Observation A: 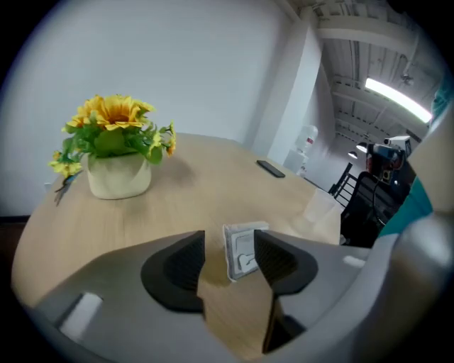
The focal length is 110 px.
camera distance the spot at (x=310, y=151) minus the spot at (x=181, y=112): 204.2 centimetres
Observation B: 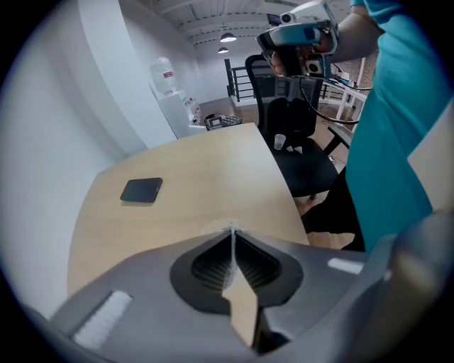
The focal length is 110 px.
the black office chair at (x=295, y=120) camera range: 61.1 centimetres
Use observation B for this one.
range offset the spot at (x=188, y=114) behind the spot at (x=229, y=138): 92.0 centimetres
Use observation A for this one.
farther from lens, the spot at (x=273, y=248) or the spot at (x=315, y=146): the spot at (x=315, y=146)
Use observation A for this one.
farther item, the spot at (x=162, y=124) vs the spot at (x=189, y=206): the spot at (x=162, y=124)
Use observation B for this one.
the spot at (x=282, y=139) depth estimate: 62.8 centimetres
